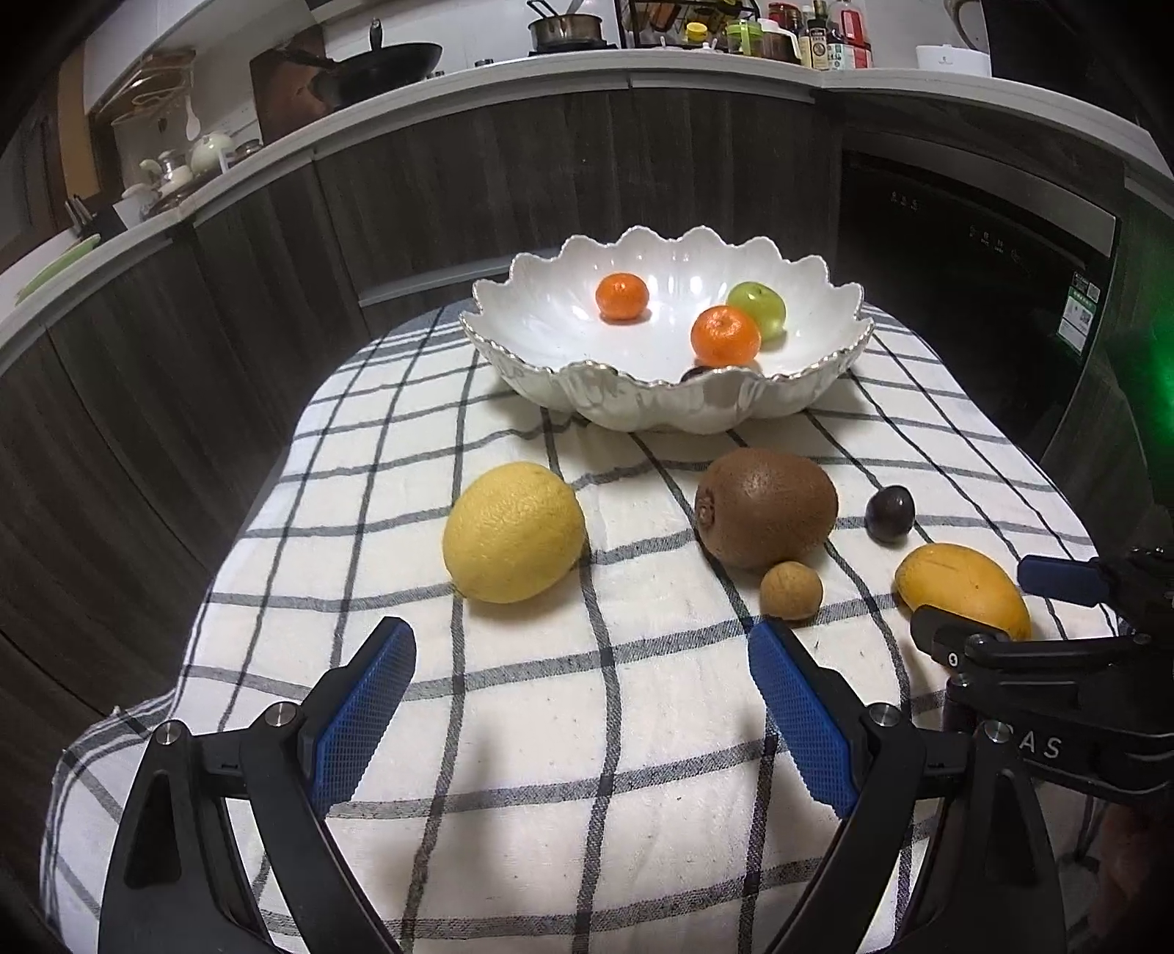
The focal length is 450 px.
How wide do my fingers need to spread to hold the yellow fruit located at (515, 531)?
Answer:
Roughly 58 millimeters.
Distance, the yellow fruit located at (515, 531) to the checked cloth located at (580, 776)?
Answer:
Roughly 95 millimeters.
